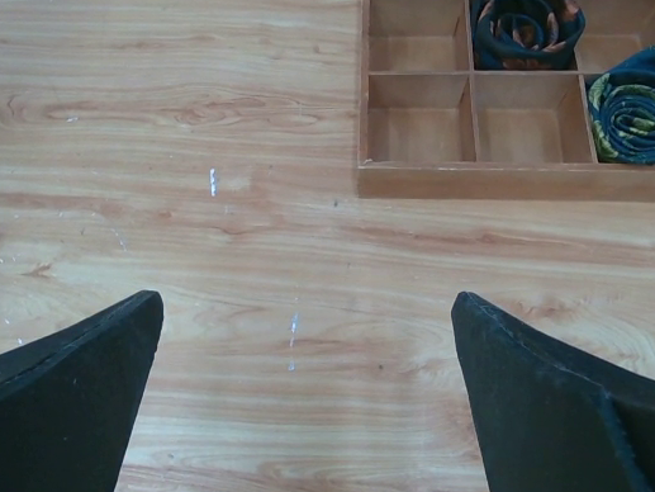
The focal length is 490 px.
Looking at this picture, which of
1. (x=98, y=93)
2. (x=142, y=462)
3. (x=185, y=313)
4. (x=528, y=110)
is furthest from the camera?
(x=98, y=93)

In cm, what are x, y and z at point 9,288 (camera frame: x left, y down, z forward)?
(25.8, 3.4, 39.6)

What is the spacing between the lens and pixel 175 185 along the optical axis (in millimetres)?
423

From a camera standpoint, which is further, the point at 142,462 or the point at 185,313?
the point at 185,313

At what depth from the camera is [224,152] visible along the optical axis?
432mm

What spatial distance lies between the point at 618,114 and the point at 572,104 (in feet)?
0.116

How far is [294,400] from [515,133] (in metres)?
0.283

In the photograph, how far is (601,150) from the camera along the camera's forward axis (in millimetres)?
356

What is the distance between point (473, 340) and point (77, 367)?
9.6 centimetres

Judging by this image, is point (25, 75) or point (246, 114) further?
point (25, 75)

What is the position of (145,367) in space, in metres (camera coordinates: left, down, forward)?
(0.052, 0.034, 0.140)

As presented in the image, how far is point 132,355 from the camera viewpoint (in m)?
0.130

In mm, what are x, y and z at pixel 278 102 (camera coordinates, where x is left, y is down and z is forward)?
(45, -131, 449)

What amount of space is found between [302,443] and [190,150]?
0.261 m

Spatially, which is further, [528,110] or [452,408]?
[528,110]

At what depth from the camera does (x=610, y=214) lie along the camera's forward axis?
0.392m

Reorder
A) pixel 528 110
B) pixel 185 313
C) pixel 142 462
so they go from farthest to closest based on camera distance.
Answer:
pixel 528 110 > pixel 185 313 > pixel 142 462

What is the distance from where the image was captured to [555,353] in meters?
0.097

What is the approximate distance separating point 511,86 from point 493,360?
34.0 cm

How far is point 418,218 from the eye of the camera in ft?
1.311

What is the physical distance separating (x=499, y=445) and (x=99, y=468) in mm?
92

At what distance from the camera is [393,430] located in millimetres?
342

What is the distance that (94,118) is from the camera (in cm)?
45.4
